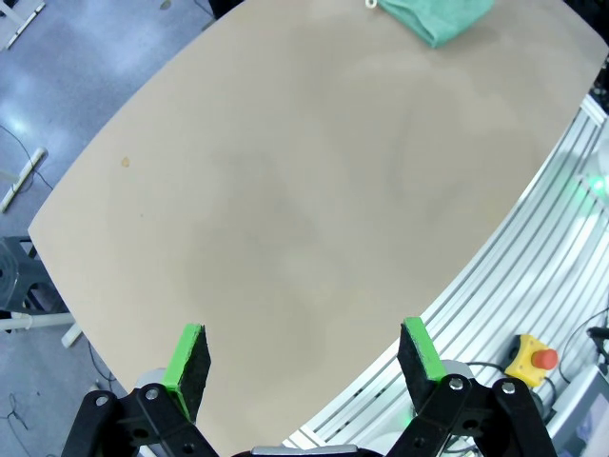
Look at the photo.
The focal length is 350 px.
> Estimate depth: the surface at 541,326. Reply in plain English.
The surface at 541,326 sits about 0.55 m away.
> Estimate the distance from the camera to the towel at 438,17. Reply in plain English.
Its depth is about 0.48 m.
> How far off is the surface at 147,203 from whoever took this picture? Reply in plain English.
Roughly 0.51 m.
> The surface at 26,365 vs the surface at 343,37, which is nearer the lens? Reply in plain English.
I'd say the surface at 343,37.
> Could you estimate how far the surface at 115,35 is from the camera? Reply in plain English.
Roughly 1.65 m.
